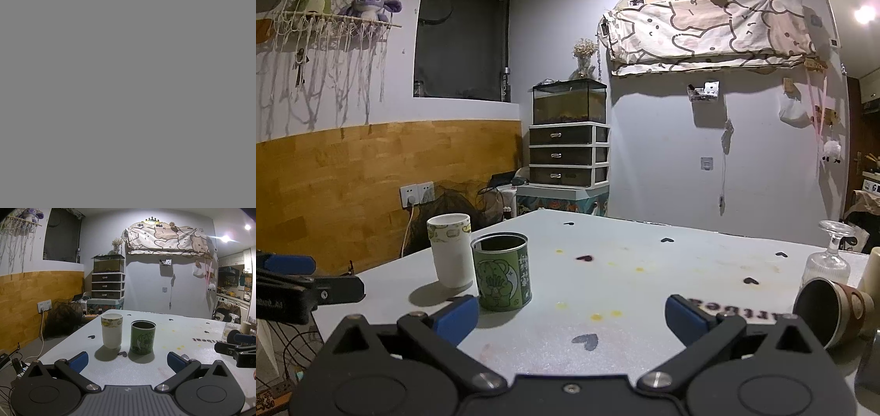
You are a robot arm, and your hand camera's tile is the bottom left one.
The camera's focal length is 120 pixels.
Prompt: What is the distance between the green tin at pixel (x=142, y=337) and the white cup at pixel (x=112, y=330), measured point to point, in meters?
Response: Around 0.087 m.

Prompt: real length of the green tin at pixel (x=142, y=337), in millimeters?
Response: Around 107 mm.

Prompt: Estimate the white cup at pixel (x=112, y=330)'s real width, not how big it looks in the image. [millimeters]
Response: Around 60 mm.

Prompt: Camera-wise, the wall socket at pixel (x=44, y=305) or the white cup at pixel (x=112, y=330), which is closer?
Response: The white cup.

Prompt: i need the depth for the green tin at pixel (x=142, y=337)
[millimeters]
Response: Around 326 mm.

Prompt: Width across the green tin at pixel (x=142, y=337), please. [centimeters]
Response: Around 6.8 cm.

